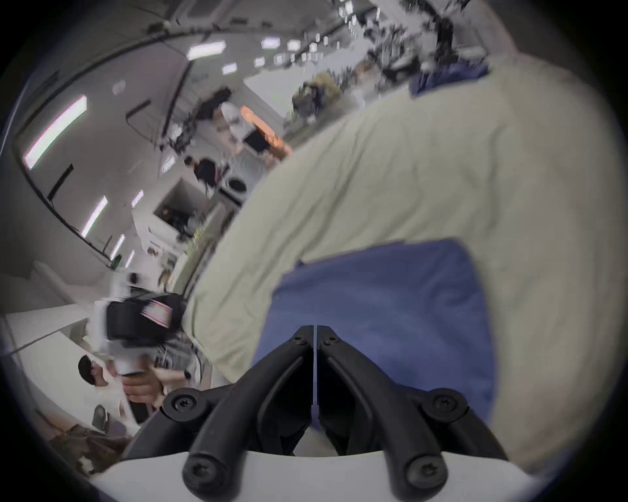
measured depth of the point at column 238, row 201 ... 320.6 centimeters
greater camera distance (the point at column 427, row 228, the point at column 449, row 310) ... the point at column 427, row 228
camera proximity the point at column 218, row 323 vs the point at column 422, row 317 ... the point at column 422, row 317
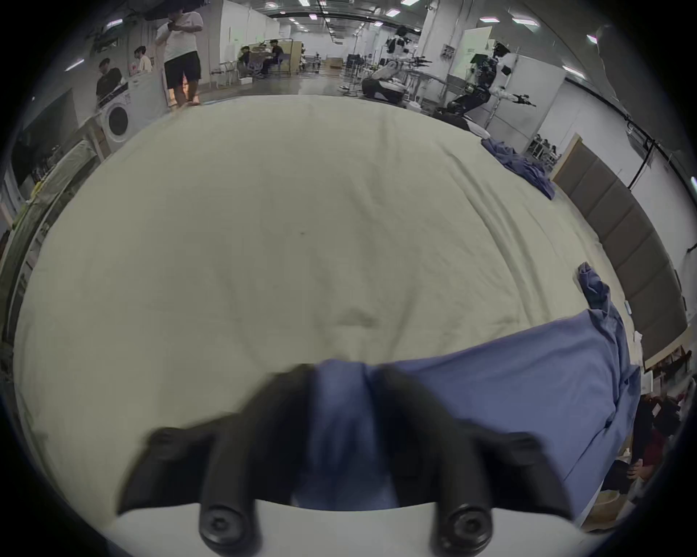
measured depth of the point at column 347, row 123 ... 32.4 centimeters
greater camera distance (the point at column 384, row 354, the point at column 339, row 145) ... the point at column 339, row 145
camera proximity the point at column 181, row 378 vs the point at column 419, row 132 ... the point at column 181, row 378
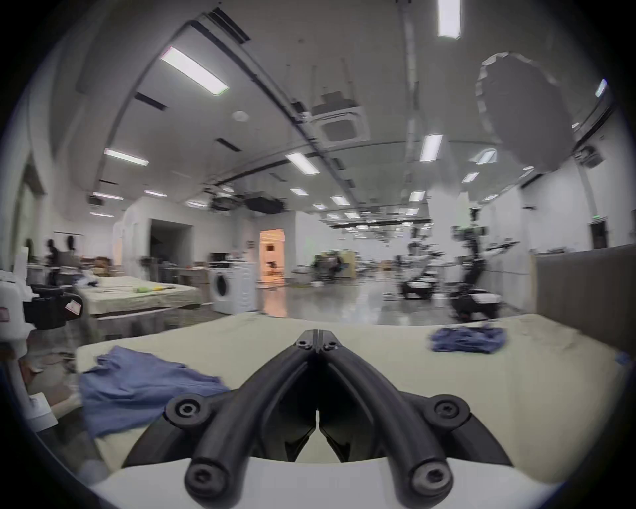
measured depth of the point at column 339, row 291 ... 568.3 centimeters
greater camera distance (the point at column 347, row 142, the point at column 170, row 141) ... the point at column 170, row 141
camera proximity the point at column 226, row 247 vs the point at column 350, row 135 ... the point at column 350, row 135
